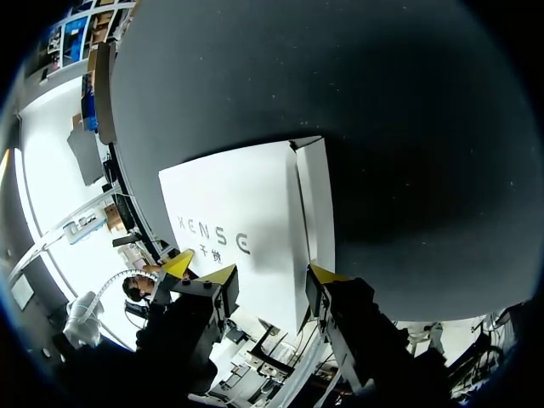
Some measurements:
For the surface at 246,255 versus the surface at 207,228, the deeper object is the surface at 207,228.
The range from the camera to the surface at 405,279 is 113 mm.
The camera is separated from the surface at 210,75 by 132 mm.
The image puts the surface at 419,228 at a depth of 94 mm.
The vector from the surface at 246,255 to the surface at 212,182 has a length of 60 mm.
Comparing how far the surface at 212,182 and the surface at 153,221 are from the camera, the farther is the surface at 153,221.
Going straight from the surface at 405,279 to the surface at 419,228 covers 53 mm.
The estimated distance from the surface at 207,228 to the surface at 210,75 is 148 mm.
